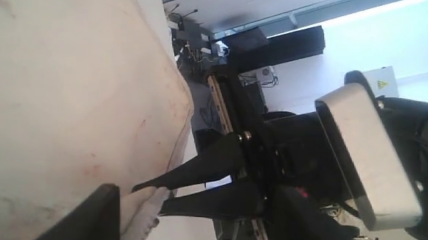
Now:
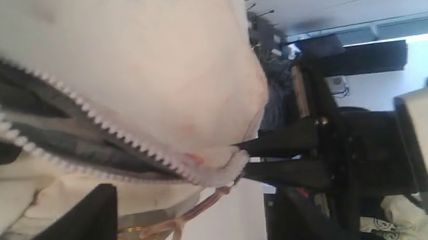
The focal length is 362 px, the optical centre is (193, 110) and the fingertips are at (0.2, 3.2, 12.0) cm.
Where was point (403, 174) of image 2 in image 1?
[334, 180]
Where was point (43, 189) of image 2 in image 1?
out of view
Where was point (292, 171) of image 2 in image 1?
[222, 199]
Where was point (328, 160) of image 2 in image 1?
[257, 180]
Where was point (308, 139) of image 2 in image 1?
[234, 158]
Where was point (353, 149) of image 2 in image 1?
[280, 163]
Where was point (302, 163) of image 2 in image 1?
[232, 188]
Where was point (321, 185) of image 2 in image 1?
[254, 210]
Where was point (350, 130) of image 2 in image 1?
[275, 142]
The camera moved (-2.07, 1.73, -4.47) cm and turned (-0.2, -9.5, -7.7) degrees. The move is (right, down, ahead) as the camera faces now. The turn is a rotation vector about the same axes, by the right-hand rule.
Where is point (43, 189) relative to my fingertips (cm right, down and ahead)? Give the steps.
Match in image 1: out of view, so can't triangulate
Depth by eye ~ 20.5 cm
Right of the camera = (x - centre x) * depth / focal length = (43 - 193) * 20.5 / 362 = -8.5 cm
Down from the camera = (y - centre y) * depth / focal length = (189 - 110) * 20.5 / 362 = 4.5 cm
Offset = (right, down, depth) - fingertips = (-8.5, 4.5, 20.5) - (0.2, 3.2, 12.0) = (-8.7, 1.3, 8.5) cm
Would the fingertips close on that exact spot? no
